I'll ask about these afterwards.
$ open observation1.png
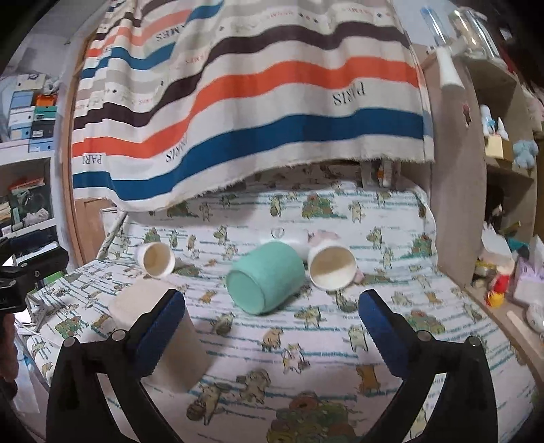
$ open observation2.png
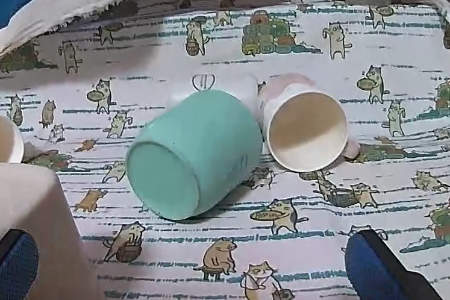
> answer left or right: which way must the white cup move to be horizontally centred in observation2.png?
left
